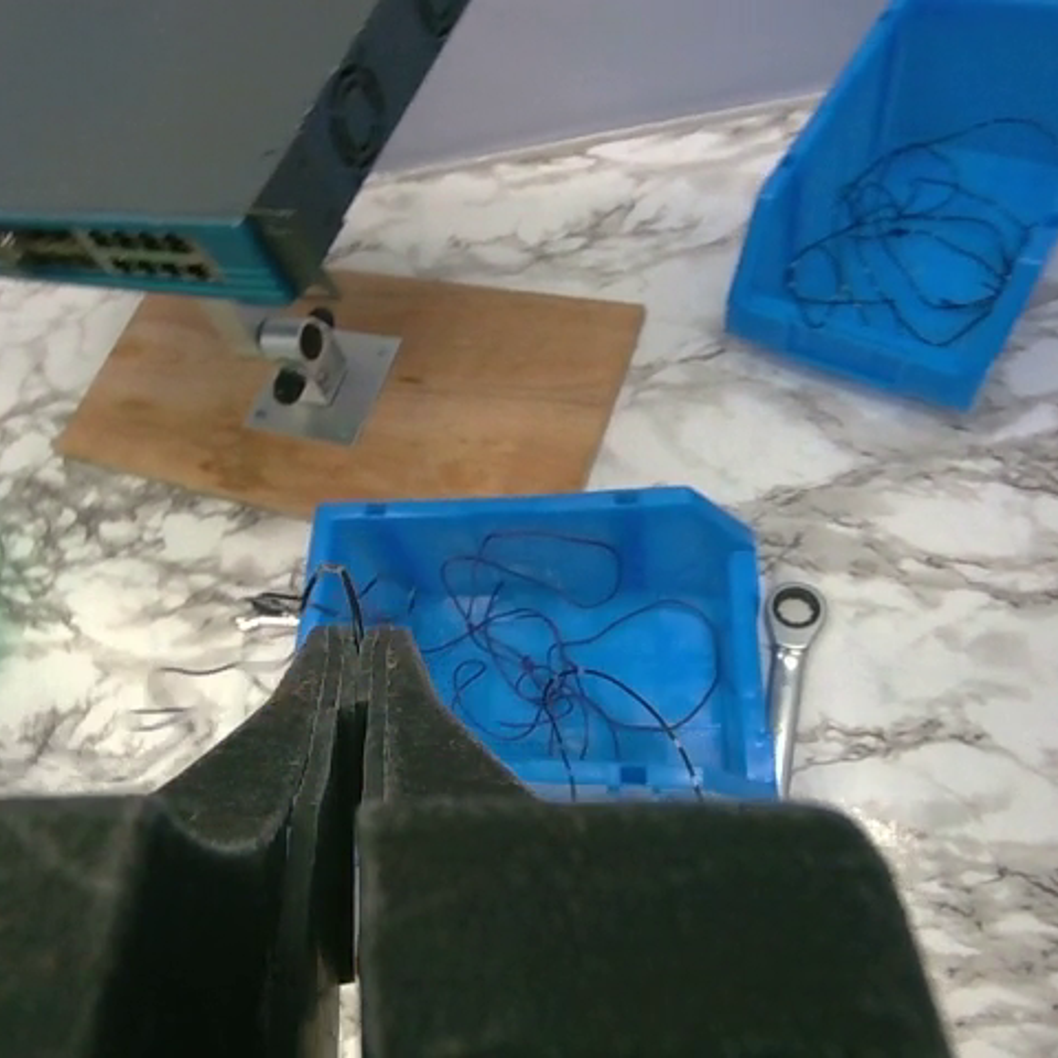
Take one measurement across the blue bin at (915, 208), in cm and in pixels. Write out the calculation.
True size ≈ 15.6 cm
Edge pixels: (816, 113), (1052, 243)
Apparent size = √((1052 - 816)² + (243 - 113)²) = 269 px
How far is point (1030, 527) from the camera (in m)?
0.49
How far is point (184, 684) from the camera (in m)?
0.60
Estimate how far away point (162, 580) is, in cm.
64.9
